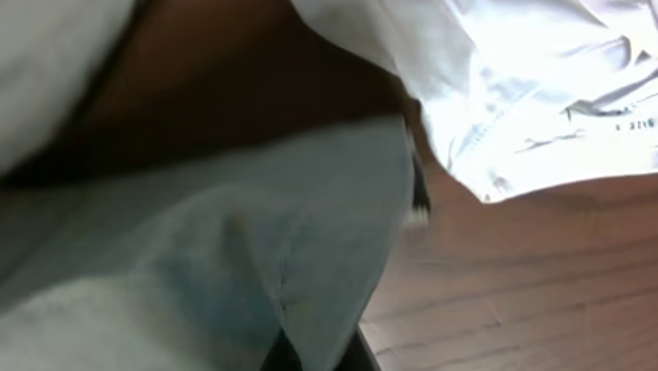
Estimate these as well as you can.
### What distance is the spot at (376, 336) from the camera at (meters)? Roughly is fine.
0.30 meters.

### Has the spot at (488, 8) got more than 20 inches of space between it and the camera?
No.

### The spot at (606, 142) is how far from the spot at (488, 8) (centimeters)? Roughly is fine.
Looks like 9 centimeters.

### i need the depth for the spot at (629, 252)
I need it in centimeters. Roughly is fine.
I'd say 27 centimeters.

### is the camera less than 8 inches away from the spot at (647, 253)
No.

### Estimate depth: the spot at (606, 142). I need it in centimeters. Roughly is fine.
26 centimeters or so.

